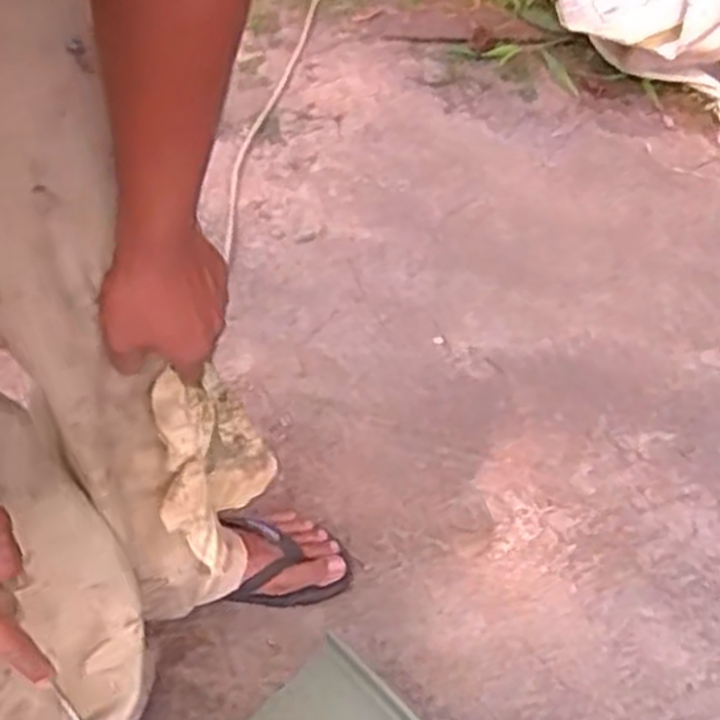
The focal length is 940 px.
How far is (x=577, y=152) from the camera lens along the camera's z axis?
1.540 meters

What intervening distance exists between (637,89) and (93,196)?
122.4cm

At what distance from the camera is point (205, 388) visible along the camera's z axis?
0.777m

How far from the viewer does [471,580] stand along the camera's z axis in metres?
1.097

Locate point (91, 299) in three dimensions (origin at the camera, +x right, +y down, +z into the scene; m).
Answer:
(-0.180, -0.041, 0.664)

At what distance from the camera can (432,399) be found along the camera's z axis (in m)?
1.263

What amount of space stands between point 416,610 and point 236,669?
0.207 metres

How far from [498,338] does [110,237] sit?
0.761 meters

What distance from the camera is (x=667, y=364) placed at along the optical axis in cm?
127.6

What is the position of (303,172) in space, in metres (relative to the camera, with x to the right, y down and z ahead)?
(-0.087, -0.305, 1.542)

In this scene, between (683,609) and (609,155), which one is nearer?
(683,609)

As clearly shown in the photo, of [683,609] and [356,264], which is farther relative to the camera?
[356,264]

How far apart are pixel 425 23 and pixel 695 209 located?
2.088 feet

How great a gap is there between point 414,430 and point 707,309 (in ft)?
1.528

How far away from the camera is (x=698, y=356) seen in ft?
4.195

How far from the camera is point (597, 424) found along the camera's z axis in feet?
4.040

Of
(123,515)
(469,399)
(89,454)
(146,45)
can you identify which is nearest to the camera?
(146,45)

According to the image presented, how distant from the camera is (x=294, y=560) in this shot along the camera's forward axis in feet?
3.558

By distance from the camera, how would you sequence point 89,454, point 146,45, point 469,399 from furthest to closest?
point 469,399, point 89,454, point 146,45

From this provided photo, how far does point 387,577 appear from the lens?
1111 millimetres

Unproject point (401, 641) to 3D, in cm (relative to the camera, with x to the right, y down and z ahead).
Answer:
(4.9, 31.3, 105.6)

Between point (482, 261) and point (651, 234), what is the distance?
270mm
